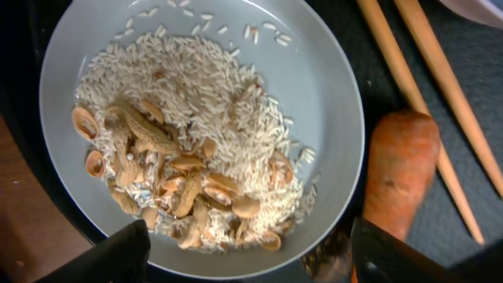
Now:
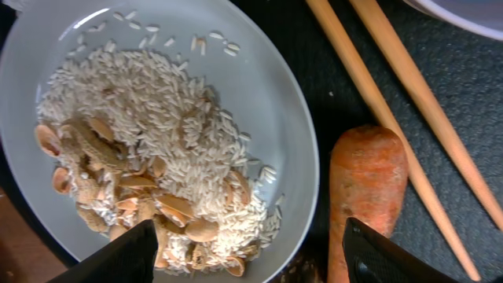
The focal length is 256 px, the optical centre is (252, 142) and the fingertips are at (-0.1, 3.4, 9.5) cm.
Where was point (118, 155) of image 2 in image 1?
[169, 136]
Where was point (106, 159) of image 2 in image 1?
[159, 140]
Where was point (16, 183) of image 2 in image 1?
[53, 166]
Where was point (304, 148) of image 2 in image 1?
[349, 129]
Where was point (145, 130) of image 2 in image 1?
[197, 112]
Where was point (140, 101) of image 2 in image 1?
[192, 85]
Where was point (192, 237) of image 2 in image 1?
[238, 212]
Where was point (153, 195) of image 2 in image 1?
[201, 174]
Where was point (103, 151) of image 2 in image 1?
[155, 132]
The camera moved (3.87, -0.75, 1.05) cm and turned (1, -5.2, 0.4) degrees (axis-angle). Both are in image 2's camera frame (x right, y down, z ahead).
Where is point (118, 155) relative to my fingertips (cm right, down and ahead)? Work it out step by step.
Same point in image 1: (169, 136)
Lens distortion: small
With the camera's turn undone = (169, 136) rotated by (-1, 5.2, -0.4) degrees = (194, 141)
Parallax in x = 194 − 118 = 76 px
Pixels from centre = 194 − 252 = -58 px
Depth = (focal length × move right − pixels from centre × move ahead) / parallax = (256 × 3.87 − (-58) × 1.05) / 76 = (990.72 − (-60.9)) / 76 = 1051.62 / 76 = 13.8 cm
Right of the camera = (x − centre x) × depth / focal length = (118 − 252) × 13.8 / 256 = -7.2 cm
Down from the camera = (y − centre y) × depth / focal length = (155 − 142) × 13.8 / 256 = 0.7 cm
Offset = (right, down, depth) − fingertips = (-7.2, 0.7, 13.8) − (-0.1, 3.4, 9.5) = (-7.1, -2.7, 4.3) cm
Would the fingertips close on that exact spot? no
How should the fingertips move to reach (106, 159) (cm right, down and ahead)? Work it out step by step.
Same point in image 1: (159, 140)
Lens distortion: small
With the camera's turn undone = (159, 140) rotated by (-1, 5.2, -0.4) degrees = (185, 145)
Parallax in x = 185 − 106 = 79 px
Pixels from centre = 185 − 252 = -67 px
Depth = (focal length × move right − pixels from centre × move ahead) / parallax = (256 × 3.87 − (-67) × 1.05) / 79 = (990.72 − (-70.35)) / 79 = 1061.07 / 79 = 13.4 cm
Right of the camera = (x − centre x) × depth / focal length = (106 − 252) × 13.4 / 256 = -7.6 cm
Down from the camera = (y − centre y) × depth / focal length = (159 − 142) × 13.4 / 256 = 0.9 cm
Offset = (right, down, depth) − fingertips = (-7.6, 0.9, 13.4) − (-0.1, 3.4, 9.5) = (-7.5, -2.5, 3.9) cm
Would the fingertips close on that exact spot? no
